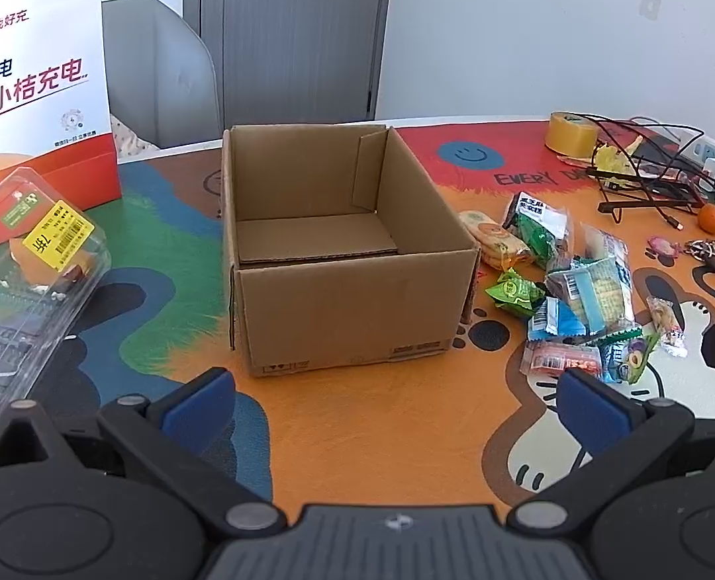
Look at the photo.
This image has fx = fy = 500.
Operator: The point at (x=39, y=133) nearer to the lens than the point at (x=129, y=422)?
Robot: No
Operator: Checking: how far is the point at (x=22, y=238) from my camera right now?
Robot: 307 millimetres
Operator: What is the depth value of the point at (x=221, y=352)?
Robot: 352 millimetres
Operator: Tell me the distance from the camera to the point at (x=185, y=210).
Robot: 491 millimetres
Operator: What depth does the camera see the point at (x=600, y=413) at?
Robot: 106 millimetres
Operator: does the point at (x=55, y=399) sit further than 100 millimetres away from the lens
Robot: Yes
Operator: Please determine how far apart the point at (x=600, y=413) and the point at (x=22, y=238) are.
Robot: 376 millimetres
